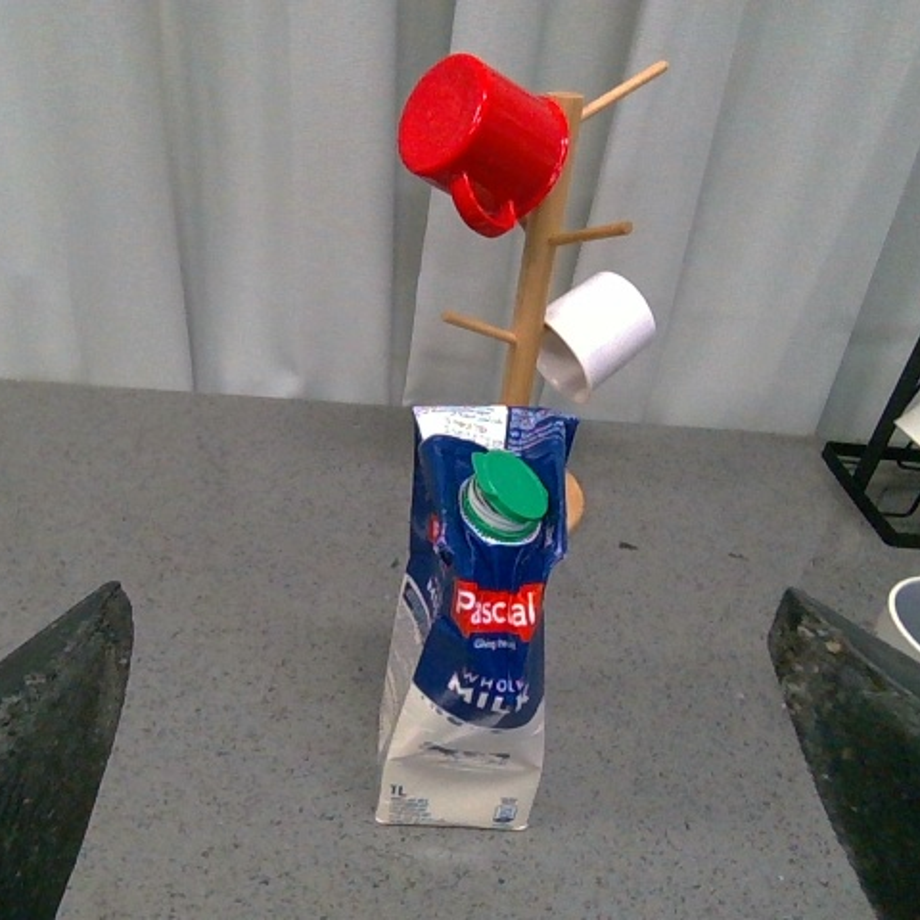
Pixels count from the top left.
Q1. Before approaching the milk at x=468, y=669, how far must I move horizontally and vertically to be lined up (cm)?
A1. Right by 2.4 cm, then down by 13.3 cm.

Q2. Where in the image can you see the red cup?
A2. x=480, y=119

